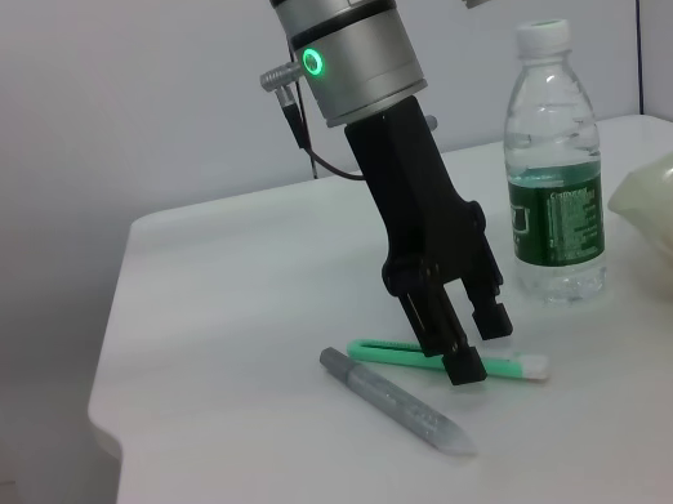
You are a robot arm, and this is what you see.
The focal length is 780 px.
Prompt: Would you say the bottle is wider than 10 cm? Reply YES or NO.
Response: NO.

Prompt: Okay, and how long is the bottle in cm? Reply in plain English.
Response: close to 17.6 cm

